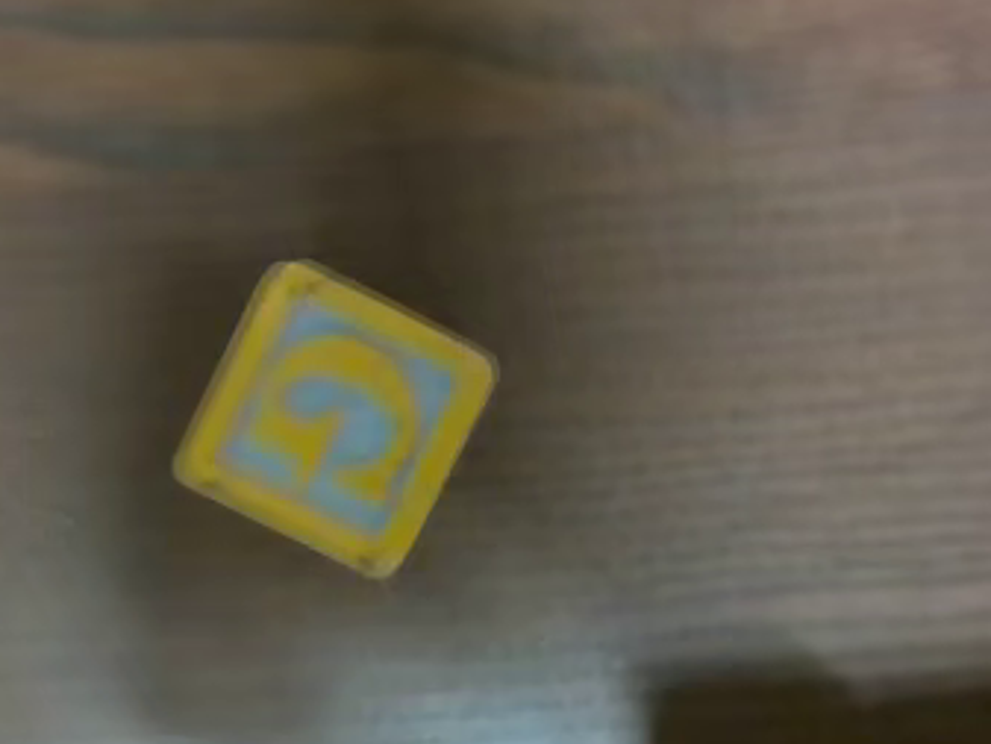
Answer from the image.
Can I get the width of the yellow cube? 31 millimetres
Could you estimate how far the yellow cube is from the camera? 117 millimetres
